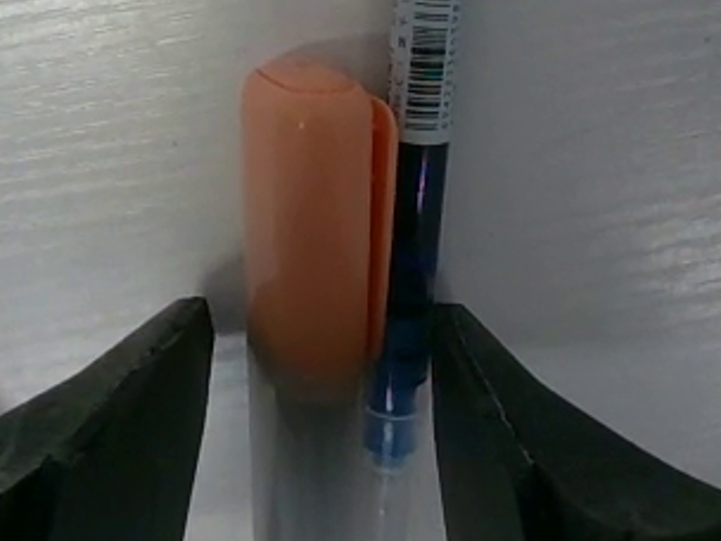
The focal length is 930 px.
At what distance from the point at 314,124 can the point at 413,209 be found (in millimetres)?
23

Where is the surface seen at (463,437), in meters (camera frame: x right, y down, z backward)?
(0.012, 0.019, -0.109)

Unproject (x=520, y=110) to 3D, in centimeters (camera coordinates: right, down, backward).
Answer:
(2.3, -2.3, -13.4)

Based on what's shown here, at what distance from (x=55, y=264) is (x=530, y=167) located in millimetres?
76

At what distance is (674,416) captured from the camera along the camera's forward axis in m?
0.154

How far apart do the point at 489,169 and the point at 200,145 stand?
43 mm

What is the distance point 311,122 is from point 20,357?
7.0 cm

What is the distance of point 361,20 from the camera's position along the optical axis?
130 millimetres

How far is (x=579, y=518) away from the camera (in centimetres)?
6.7

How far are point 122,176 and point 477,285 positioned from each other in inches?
2.26

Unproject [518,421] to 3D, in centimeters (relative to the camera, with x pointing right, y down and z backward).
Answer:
(1.6, 1.5, -9.6)

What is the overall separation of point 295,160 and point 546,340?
0.176ft

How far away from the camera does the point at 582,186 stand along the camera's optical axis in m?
0.139

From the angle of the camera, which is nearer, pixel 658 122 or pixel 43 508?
pixel 43 508

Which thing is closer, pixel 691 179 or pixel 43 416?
pixel 43 416

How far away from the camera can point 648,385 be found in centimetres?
15.2

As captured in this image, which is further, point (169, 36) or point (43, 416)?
point (169, 36)

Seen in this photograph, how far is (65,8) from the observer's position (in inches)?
5.17

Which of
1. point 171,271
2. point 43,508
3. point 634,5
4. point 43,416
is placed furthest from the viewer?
point 171,271

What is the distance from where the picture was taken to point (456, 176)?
0.139 metres

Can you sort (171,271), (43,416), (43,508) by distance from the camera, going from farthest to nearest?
(171,271)
(43,416)
(43,508)

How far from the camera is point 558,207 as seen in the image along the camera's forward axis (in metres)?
0.140

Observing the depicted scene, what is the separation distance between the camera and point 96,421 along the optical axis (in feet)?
0.313
